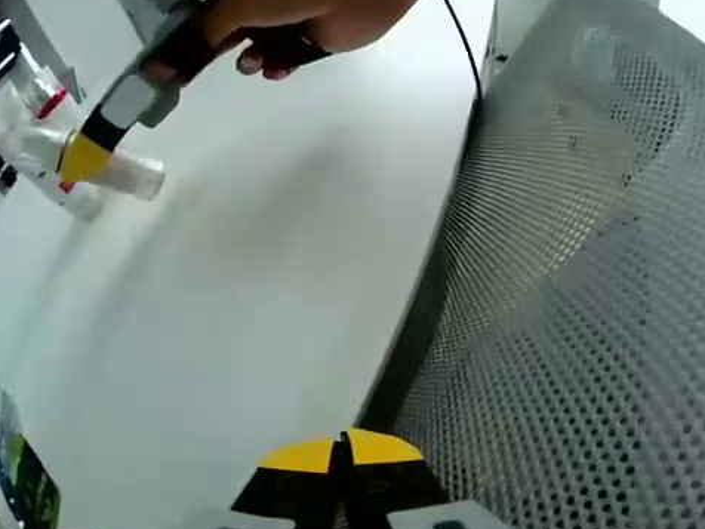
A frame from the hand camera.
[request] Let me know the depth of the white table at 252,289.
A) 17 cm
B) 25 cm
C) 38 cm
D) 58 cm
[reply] A
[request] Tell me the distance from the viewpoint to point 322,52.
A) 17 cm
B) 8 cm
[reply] A
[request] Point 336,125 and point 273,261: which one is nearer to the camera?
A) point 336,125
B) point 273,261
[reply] B
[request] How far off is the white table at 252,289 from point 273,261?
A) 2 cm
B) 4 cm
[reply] A
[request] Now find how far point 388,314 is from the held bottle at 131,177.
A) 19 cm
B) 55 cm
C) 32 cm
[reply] A
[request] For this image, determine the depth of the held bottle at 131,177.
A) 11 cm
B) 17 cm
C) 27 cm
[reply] B
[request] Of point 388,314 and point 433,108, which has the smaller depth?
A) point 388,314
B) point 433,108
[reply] A
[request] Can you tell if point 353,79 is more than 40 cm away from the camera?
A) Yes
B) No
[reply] B
